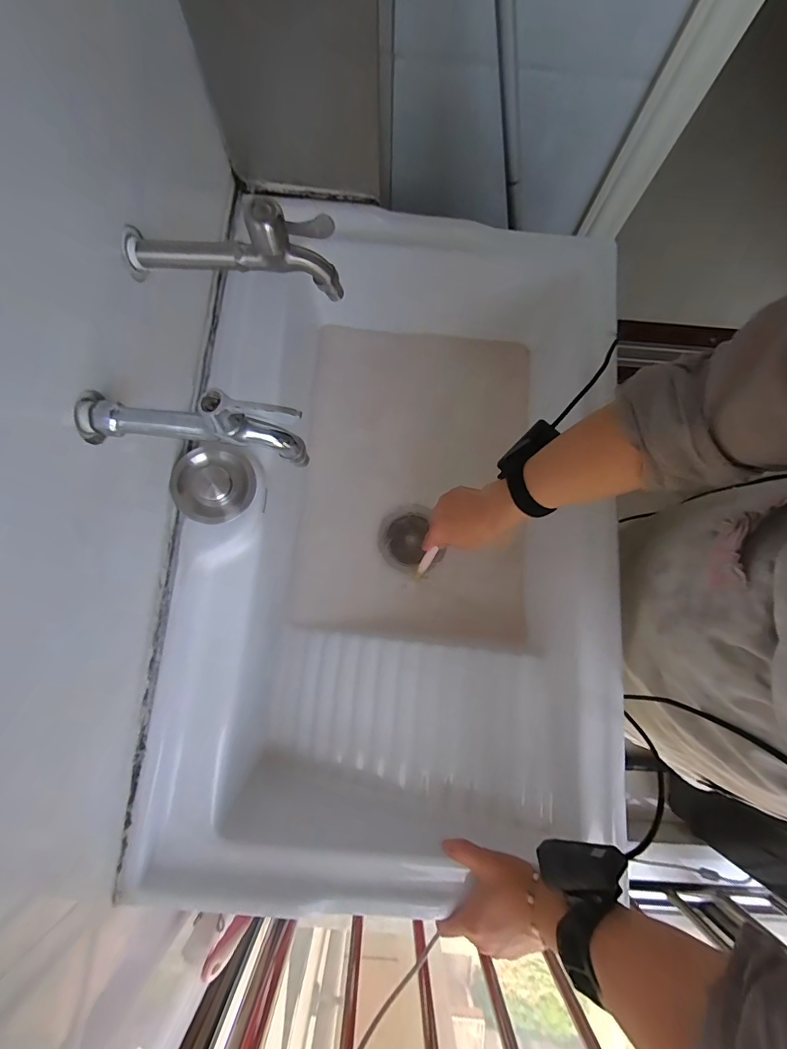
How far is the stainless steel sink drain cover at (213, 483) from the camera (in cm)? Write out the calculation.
Endpoints: (169, 483), (256, 483)
Real size: about 9.2 cm
Size in pixels = 256 - 169 = 87 px
Focal length: about 430 px
Distance = focal length * real size / size in pixels = 430 * 9.2 / 87 = 45.5 cm
